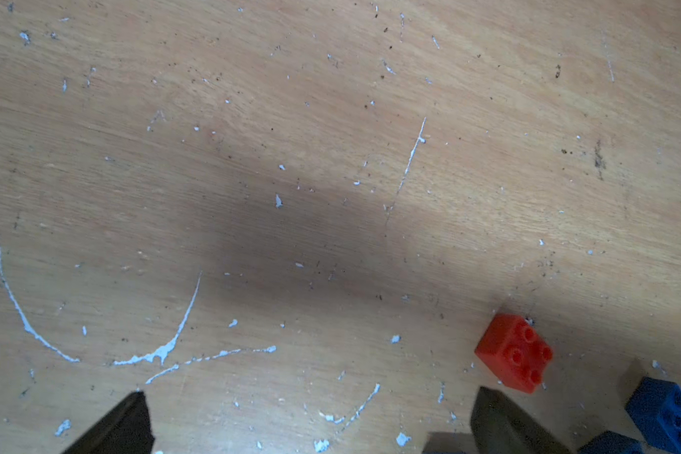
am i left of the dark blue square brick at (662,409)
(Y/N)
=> Y
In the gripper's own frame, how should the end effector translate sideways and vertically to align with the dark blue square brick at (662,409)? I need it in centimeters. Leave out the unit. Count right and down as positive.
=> 24.0, 12.3
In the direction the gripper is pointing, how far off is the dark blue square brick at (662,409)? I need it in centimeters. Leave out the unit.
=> 8.4
